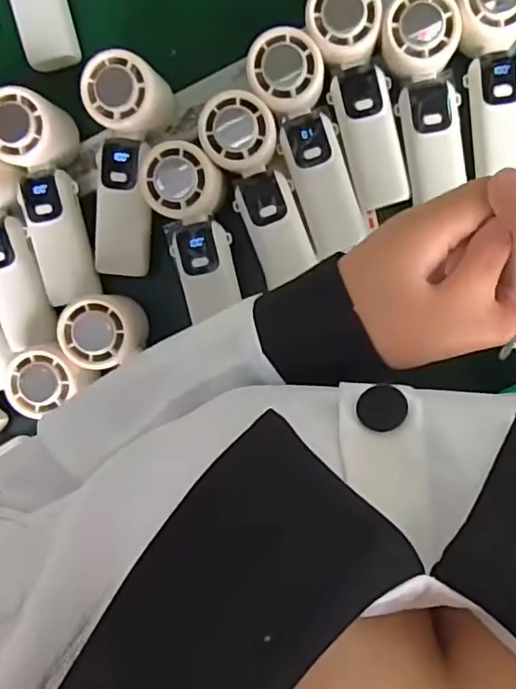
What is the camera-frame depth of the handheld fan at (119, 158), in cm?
46.8
